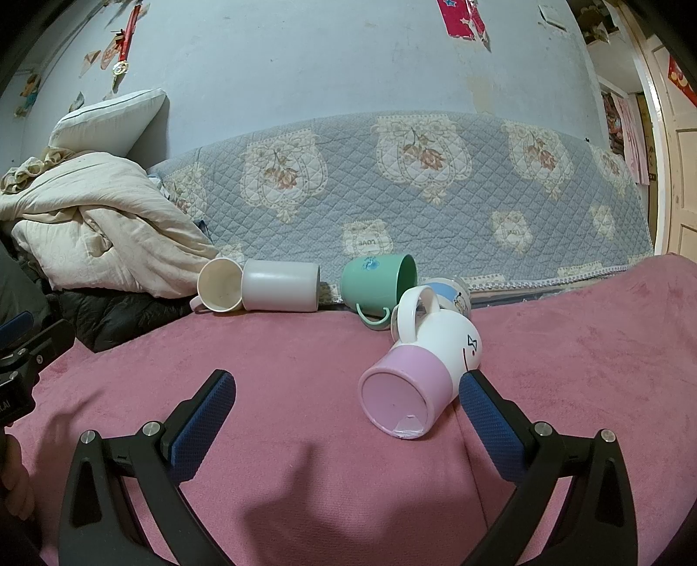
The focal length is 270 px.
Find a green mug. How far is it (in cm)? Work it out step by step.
Position in the image: (373, 281)
Edges: (376, 255), (382, 328)
Span in pixels = √((382 - 376)² + (328 - 255)²) = 73 px
Physical span ≈ 9.8 cm
Distance = focal length × physical span / span in pixels = 270 × 9.8 / 73 = 36.2 cm
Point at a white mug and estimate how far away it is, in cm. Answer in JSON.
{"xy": [218, 285], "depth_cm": 38.0}
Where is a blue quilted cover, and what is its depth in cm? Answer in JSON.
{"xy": [495, 203], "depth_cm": 45.1}
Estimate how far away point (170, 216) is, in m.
0.364
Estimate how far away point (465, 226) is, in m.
0.458
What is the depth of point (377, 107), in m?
0.515
